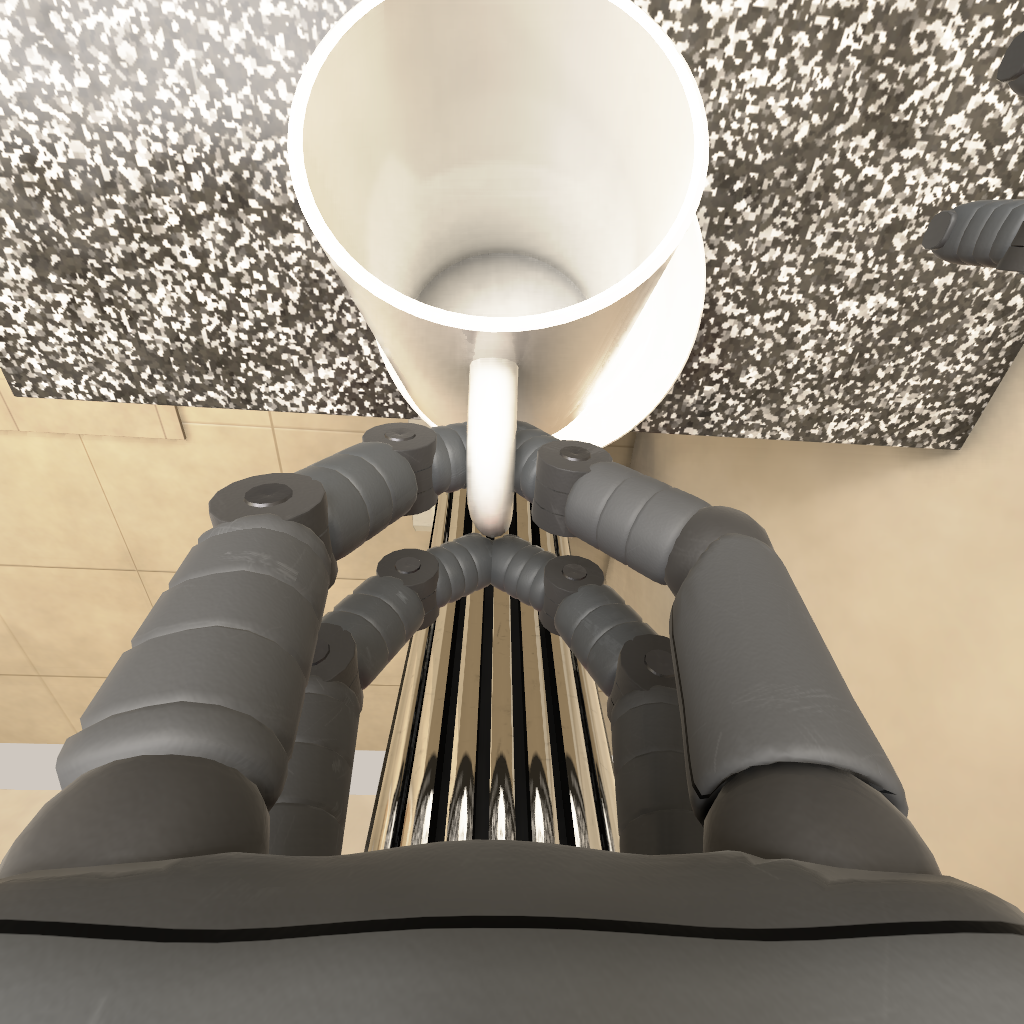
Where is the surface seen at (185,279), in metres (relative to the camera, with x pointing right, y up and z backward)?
(-0.239, 0.171, -0.353)

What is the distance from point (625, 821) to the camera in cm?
8.1

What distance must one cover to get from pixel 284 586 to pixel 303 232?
36.4 cm

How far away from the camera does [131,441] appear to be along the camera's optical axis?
1.389m

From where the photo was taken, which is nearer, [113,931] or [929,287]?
[113,931]

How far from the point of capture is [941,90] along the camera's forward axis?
0.306 meters

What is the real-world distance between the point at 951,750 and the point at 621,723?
0.533 metres

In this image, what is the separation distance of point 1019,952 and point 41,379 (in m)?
0.561

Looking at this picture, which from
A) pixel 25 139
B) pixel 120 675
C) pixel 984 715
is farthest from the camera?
pixel 984 715

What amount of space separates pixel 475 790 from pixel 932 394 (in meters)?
0.532

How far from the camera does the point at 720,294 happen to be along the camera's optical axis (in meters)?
0.365

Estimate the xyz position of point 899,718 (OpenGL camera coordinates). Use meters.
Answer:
(0.393, -0.209, -0.487)

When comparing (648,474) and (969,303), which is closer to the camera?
(969,303)

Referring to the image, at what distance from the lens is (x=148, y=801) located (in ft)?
0.125

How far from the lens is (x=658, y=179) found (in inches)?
4.66

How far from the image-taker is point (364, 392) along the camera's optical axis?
0.399 meters

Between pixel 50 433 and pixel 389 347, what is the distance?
1801mm

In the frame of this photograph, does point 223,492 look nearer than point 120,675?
No

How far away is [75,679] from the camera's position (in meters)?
1.903

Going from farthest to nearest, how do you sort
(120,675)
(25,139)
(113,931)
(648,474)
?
1. (648,474)
2. (25,139)
3. (120,675)
4. (113,931)

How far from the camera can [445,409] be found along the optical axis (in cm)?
15.0

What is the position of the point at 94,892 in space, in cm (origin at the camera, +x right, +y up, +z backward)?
(-2.6, -2.4, -3.0)

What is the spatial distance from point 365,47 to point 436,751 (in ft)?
1.633
